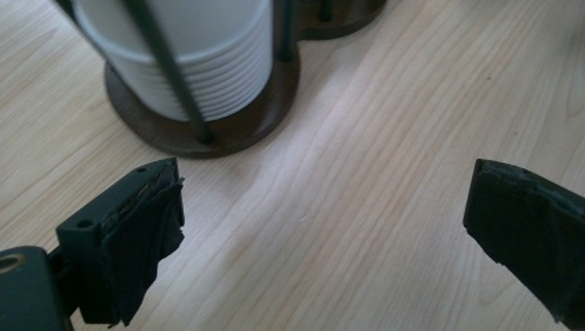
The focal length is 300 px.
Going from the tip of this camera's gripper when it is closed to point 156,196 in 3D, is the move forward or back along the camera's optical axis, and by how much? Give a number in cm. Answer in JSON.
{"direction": "back", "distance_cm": 3.6}

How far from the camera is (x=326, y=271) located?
0.473ft

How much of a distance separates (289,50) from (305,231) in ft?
0.314

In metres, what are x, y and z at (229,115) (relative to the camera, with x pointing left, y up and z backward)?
(0.032, 0.026, -0.153)

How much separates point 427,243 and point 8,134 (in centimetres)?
22.7

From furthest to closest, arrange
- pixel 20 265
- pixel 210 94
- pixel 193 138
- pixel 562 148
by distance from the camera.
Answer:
pixel 562 148 > pixel 193 138 > pixel 210 94 > pixel 20 265

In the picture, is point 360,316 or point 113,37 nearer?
point 113,37

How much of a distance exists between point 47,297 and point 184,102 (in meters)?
0.080

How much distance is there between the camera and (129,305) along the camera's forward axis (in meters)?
0.064

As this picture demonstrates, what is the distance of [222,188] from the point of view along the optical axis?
0.509 feet

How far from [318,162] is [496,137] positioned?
0.347 feet

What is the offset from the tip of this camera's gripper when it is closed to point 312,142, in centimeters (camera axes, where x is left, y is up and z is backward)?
(-0.1, 1.5, -5.4)

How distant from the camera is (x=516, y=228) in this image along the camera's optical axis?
0.074 meters

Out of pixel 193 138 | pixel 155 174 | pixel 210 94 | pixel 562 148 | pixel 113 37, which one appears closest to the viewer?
pixel 155 174

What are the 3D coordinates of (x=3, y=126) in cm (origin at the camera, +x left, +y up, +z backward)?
(15.6, 2.1, -16.1)

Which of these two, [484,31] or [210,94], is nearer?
[210,94]

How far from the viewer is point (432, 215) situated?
0.156 metres

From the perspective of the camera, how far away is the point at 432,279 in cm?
14.5

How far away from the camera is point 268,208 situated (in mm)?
153

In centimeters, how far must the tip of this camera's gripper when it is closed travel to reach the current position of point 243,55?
5.7

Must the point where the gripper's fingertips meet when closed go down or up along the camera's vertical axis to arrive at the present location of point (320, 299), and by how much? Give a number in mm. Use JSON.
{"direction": "down", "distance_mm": 61}

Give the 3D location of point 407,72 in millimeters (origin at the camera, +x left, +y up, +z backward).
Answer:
(-71, 58, -184)

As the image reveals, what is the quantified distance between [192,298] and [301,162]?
0.085 metres

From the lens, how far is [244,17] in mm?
110

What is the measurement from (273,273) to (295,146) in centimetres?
6.6

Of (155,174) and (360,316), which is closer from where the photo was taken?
(155,174)

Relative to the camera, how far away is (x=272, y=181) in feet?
0.517
